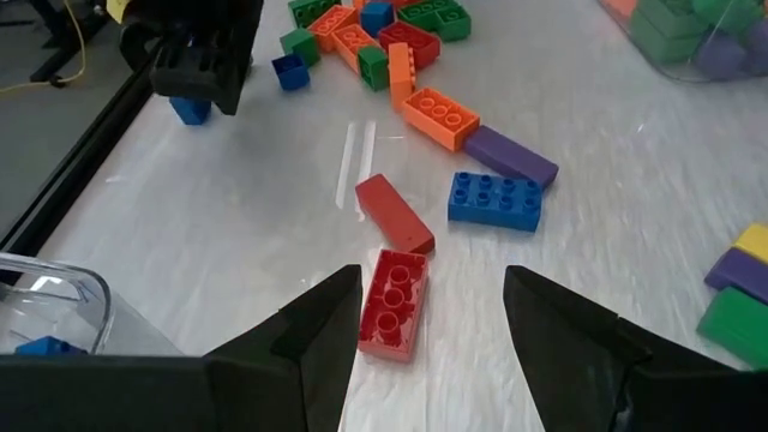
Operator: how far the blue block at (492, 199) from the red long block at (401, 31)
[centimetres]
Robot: The distance is about 24.5 centimetres.
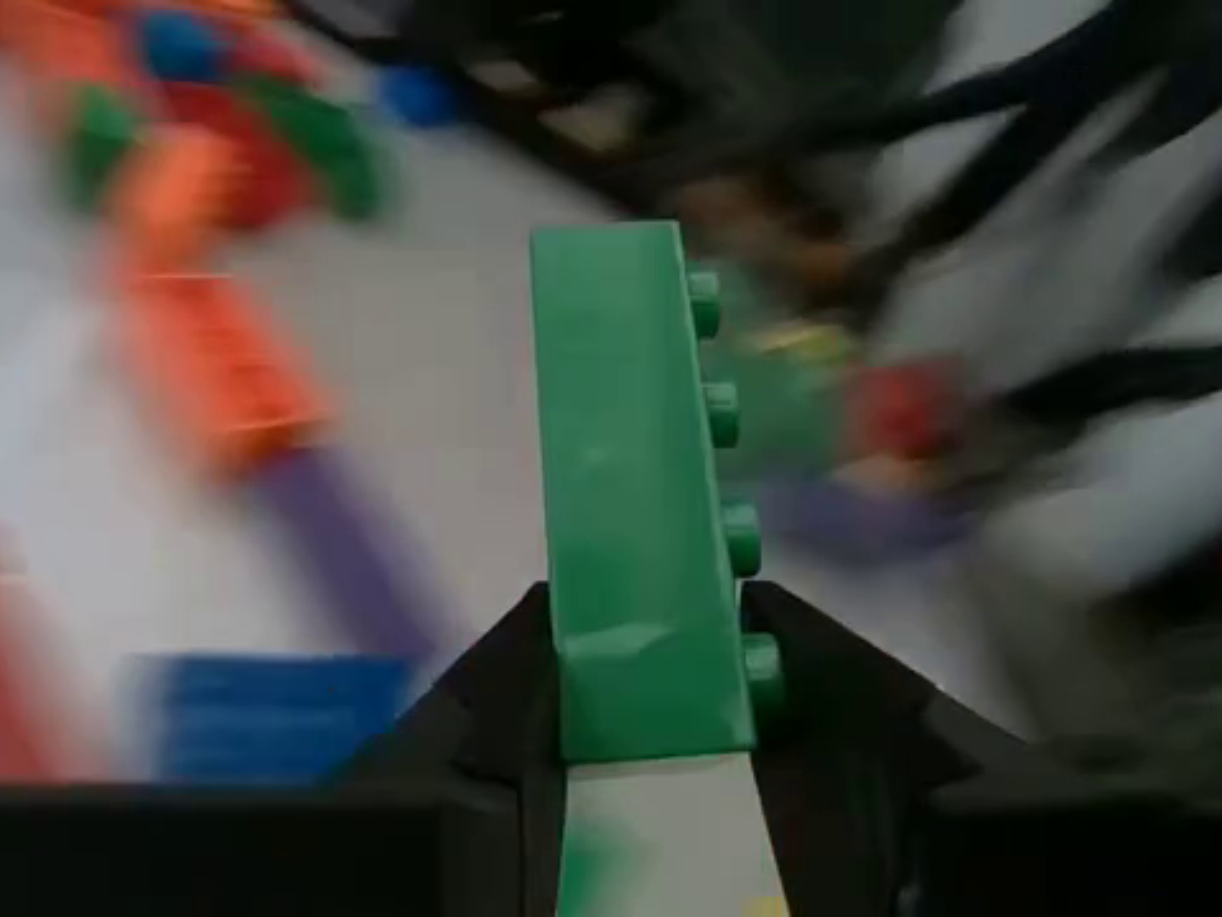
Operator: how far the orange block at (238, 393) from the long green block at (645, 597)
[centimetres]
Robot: The distance is about 18.4 centimetres.
